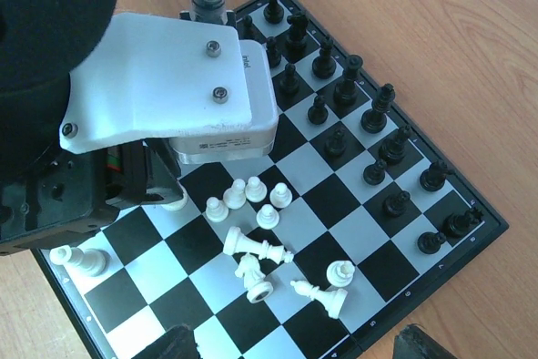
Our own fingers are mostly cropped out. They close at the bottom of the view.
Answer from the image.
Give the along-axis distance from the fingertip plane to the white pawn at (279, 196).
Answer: About 0.16 m.
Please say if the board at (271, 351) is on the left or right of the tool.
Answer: Left.
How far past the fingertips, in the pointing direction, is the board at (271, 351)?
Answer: About 0.10 m.
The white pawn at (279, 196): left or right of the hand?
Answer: Left.
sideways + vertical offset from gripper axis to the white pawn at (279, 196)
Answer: Left: 0.01 m, down: 0.02 m.
